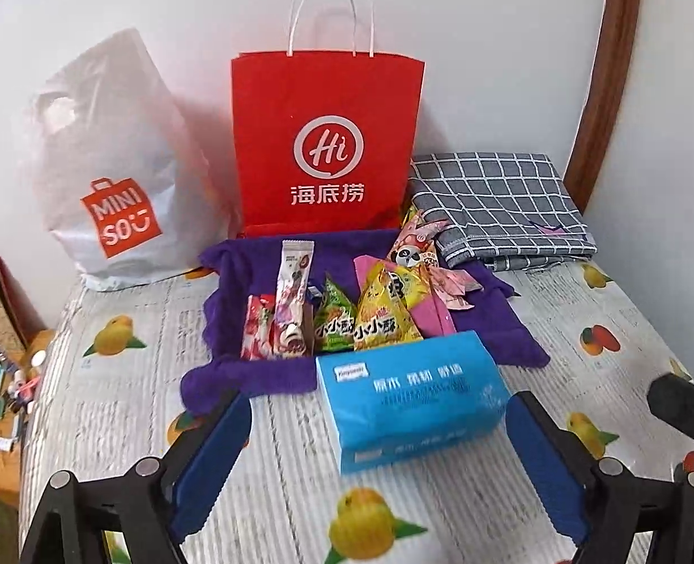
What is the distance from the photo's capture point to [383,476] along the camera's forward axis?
0.262 m

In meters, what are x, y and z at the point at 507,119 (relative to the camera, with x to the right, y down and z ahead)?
(0.298, -0.316, 0.562)

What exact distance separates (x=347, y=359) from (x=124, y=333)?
28.4cm

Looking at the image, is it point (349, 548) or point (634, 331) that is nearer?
point (349, 548)

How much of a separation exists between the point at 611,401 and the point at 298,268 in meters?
0.389

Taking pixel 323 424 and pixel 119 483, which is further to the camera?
pixel 323 424

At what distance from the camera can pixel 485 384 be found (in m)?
0.270

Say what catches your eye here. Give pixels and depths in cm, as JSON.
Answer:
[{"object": "folded grey checked cloth", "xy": [498, 200], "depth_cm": 54.3}, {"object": "purple towel", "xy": [498, 342], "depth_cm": 34.5}, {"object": "red paper bag", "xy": [328, 144], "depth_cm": 40.0}, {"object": "yellow triangle pack", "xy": [385, 319], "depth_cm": 31.9}, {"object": "blue tissue box", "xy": [413, 405], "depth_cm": 25.5}, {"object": "fruit-print tablecloth", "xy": [374, 529], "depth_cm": 22.4}]

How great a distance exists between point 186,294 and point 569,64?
31.34 inches

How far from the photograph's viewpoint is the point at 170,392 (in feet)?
1.018

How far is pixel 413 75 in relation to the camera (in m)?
0.364

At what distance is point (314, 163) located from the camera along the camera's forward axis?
41.5 cm

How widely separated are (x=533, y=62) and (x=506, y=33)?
8.6 cm

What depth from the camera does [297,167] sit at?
1.359ft

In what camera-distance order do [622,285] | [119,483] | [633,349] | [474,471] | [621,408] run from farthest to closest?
[622,285] > [633,349] > [621,408] > [474,471] > [119,483]

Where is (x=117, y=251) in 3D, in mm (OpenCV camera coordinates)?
(-292, -41, 372)

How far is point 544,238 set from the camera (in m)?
0.490

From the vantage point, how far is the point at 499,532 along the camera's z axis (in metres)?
0.213
